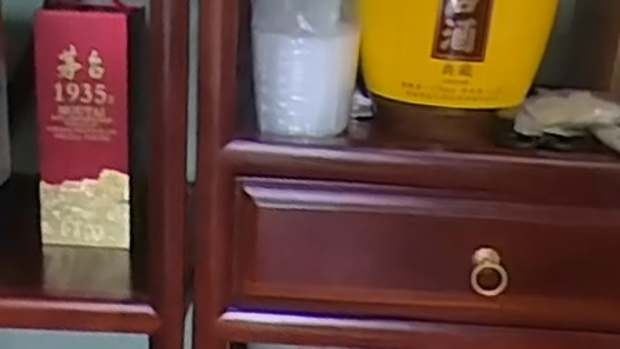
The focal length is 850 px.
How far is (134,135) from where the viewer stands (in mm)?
813

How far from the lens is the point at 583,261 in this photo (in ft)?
2.33

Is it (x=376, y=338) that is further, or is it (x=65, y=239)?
(x=65, y=239)

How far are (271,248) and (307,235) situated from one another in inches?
1.31

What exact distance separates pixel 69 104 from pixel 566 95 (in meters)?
0.47

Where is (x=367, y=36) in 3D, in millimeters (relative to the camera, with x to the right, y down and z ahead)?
(52, -123, 754)

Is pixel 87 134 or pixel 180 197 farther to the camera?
pixel 87 134

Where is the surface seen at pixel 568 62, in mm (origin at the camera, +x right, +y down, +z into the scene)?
(269, -117, 883)

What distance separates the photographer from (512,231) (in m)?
0.70

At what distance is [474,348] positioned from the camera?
75.0cm

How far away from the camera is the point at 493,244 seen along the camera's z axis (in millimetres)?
706

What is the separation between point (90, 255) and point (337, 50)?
0.34m

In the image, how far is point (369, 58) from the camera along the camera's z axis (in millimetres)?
749

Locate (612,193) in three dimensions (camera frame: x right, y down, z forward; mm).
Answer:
(246, 16, 693)

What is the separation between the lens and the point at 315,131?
718 mm

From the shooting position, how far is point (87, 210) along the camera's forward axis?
33.21 inches

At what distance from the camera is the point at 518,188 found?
0.69 m

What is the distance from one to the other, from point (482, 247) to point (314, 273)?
143mm

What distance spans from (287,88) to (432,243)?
17.7 centimetres

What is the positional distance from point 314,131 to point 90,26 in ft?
0.78

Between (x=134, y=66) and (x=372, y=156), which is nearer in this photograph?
(x=372, y=156)
